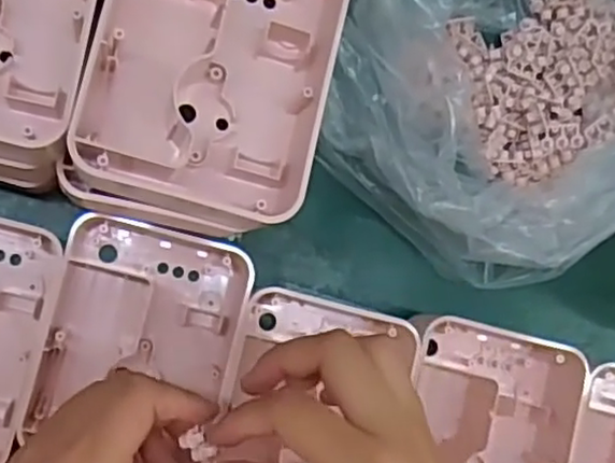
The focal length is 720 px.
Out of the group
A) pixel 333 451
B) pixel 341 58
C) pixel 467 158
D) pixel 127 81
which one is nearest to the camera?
pixel 333 451

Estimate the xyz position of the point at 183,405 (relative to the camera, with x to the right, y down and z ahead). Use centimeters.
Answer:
(-4.8, 6.7, 27.4)

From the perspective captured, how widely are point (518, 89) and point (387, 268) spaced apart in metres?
0.132

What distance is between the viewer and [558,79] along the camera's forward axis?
439mm

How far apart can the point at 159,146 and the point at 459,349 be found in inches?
8.90

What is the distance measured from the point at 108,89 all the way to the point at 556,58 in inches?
10.65

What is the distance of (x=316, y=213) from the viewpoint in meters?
0.427

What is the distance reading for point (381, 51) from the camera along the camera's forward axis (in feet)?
1.256

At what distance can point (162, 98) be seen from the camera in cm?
32.0

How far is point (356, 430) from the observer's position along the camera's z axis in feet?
0.832

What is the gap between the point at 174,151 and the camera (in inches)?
12.51

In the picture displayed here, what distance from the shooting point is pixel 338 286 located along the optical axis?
43.1 cm

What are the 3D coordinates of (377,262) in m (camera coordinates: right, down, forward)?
(0.042, 0.018, 0.437)

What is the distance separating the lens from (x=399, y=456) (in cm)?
25.1

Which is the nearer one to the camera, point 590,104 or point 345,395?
point 345,395

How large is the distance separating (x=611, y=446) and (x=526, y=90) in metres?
0.222

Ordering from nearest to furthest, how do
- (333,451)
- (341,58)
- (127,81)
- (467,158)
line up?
(333,451) < (127,81) < (341,58) < (467,158)

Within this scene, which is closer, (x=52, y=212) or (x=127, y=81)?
(x=127, y=81)

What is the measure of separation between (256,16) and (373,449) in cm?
20.1

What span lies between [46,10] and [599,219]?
30.2 centimetres

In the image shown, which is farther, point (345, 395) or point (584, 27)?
point (584, 27)

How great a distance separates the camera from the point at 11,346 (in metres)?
0.385

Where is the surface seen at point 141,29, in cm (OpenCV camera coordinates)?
(-7.5, -9.1, 31.8)
